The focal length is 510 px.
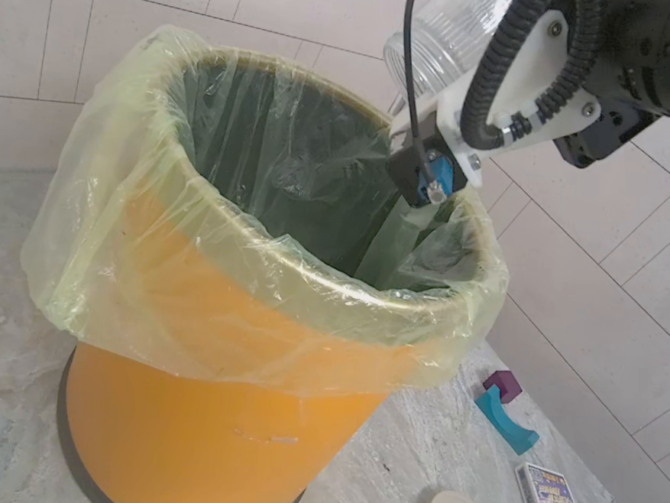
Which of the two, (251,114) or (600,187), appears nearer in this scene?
(251,114)

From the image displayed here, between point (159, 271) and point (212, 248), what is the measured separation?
0.102ft

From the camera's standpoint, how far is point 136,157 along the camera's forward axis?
22.7cm

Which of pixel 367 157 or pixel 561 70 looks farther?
pixel 367 157

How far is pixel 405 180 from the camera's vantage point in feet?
0.893

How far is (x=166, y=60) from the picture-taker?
27.4 cm

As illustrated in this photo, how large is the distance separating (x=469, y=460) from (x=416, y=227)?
323mm

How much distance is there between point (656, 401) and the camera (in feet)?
2.219

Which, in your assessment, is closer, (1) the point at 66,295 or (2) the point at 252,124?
(1) the point at 66,295

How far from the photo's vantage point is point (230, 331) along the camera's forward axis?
232mm

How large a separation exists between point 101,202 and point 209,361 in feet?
0.280

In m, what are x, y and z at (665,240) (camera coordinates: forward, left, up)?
(0.652, -0.404, 0.013)

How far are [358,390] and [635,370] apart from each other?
22.30 inches

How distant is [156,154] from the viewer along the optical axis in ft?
0.738

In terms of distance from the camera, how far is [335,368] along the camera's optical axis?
0.822ft

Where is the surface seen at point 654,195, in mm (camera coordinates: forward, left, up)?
(655, -394, 66)

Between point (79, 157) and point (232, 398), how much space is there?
0.134 m

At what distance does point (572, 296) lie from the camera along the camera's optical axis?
73.4cm

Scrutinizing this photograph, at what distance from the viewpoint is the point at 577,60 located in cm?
22.0

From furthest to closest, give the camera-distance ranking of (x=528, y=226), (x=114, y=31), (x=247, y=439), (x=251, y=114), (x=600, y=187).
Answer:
(x=528, y=226), (x=600, y=187), (x=114, y=31), (x=251, y=114), (x=247, y=439)

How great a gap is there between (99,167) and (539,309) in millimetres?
681

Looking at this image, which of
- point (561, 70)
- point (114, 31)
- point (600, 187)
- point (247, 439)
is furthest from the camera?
point (600, 187)

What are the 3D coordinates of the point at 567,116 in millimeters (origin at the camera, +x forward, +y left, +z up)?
(255, -113, 62)
